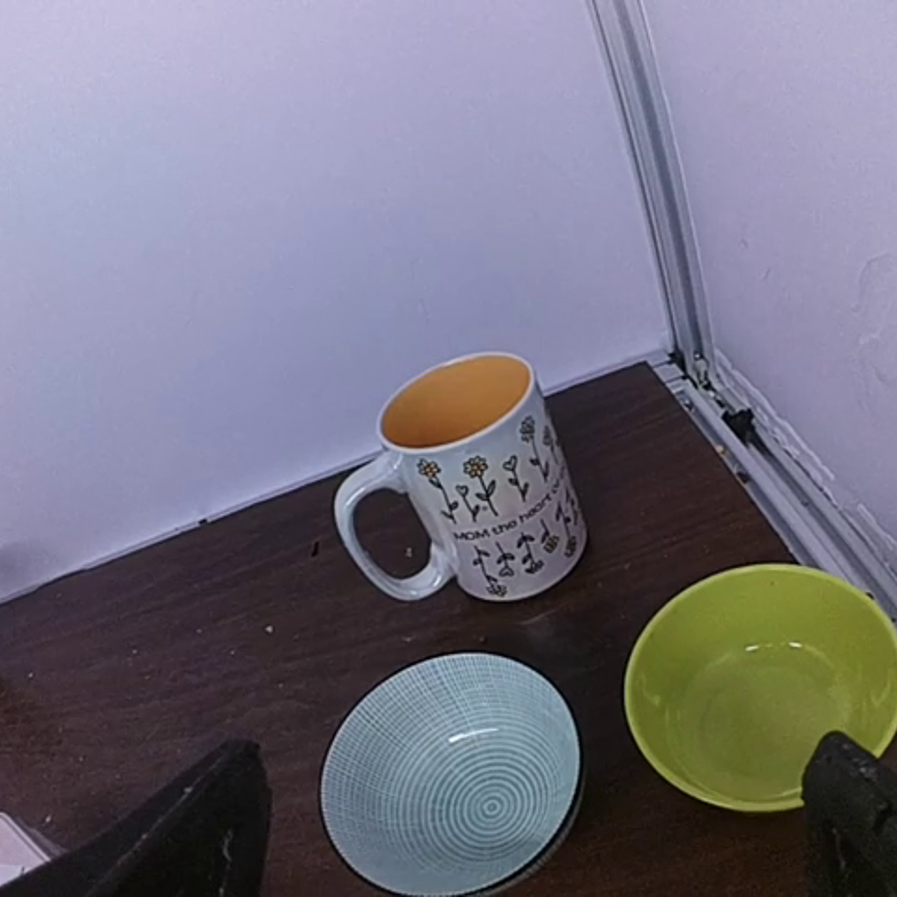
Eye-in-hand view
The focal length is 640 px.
gripper-frame up/down to the bowl near (449, 795)	Down 16 centimeters
fingertips to the orange-lined mug along approach axis	21 centimeters
required lateral move for the orange-lined mug	Left
